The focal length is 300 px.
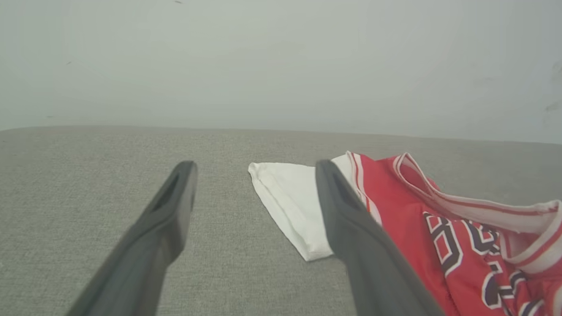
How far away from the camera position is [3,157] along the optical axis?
0.332 metres

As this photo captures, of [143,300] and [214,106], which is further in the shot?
[214,106]

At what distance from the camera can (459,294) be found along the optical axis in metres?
0.214

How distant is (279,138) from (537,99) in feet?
2.179

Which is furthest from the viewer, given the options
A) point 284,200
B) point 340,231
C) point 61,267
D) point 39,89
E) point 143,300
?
point 39,89

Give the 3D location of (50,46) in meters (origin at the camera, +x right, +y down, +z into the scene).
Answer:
(-0.414, -0.200, 0.500)

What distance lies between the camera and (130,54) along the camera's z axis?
527 millimetres

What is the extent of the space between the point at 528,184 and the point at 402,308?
447 mm

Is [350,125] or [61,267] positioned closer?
[61,267]

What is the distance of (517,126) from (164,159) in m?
0.809

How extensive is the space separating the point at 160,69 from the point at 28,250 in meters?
0.405

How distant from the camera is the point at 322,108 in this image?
0.636 metres

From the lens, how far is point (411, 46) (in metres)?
0.594

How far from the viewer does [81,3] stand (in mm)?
474

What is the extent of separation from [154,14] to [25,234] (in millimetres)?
411

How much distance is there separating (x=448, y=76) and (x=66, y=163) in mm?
700

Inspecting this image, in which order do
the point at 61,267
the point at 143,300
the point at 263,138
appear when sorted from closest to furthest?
1. the point at 143,300
2. the point at 61,267
3. the point at 263,138

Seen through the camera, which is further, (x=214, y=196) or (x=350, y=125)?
(x=350, y=125)

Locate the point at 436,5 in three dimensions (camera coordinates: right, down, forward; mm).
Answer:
(292, -287, 560)

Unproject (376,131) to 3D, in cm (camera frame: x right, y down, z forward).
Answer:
(21.4, -5.9, 68.5)

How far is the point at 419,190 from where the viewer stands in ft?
0.985

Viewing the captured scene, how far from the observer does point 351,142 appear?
1.479ft

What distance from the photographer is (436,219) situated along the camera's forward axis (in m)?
0.259
